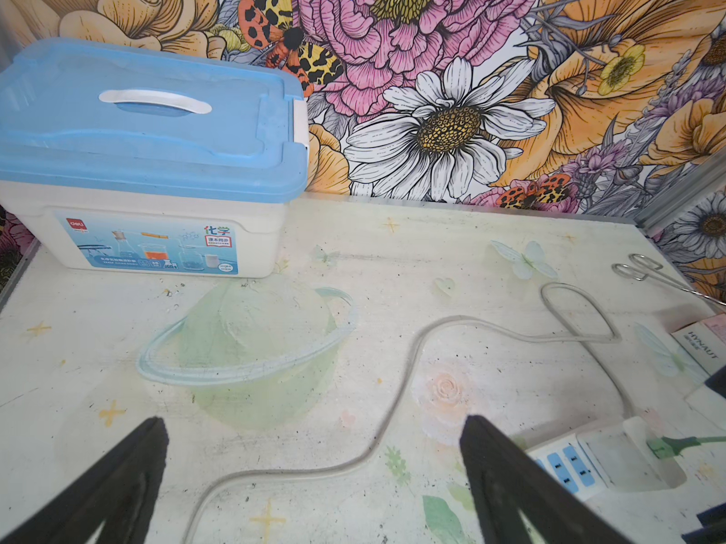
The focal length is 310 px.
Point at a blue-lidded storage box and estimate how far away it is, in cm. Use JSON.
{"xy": [141, 153], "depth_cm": 28.9}
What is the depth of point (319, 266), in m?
0.465
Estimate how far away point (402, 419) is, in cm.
35.3
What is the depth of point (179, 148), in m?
0.302
